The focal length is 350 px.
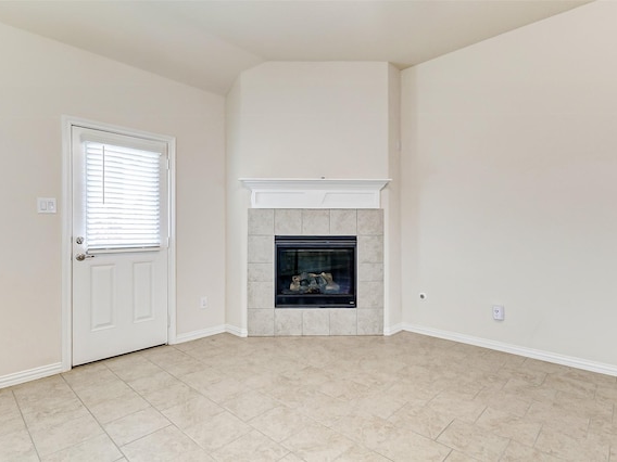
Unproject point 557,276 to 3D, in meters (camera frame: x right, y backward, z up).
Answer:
(2.03, -2.82, -0.37)

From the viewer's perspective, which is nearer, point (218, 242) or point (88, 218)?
point (88, 218)

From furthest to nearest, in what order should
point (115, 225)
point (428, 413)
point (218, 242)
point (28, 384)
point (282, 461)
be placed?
point (218, 242) → point (115, 225) → point (28, 384) → point (428, 413) → point (282, 461)

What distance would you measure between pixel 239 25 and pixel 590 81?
276 centimetres

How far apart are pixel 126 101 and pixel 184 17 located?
94 cm

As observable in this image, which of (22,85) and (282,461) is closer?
(282,461)

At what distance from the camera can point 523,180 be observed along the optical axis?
2975mm

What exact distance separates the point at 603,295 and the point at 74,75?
449cm

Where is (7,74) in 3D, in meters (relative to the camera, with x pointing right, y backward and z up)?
(-2.18, -2.49, 1.13)

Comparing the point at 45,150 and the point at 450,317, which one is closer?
the point at 45,150

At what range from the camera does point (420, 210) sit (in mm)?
3608

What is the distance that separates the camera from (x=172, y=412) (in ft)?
6.81

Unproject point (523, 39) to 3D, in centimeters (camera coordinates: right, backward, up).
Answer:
(181, -293, 162)

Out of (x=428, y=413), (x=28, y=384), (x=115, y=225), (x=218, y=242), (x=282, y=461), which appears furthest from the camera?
(x=218, y=242)

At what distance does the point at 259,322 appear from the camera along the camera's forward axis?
354cm

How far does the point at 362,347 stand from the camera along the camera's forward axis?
3.19 meters

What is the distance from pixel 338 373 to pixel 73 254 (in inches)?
90.9

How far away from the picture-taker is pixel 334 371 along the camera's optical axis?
8.70 ft

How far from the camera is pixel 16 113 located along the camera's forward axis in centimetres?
252

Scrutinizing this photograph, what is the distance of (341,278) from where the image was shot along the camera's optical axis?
144 inches

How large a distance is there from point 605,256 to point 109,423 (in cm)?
356

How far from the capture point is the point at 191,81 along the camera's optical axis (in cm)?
347

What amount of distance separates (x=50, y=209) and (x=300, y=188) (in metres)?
2.09
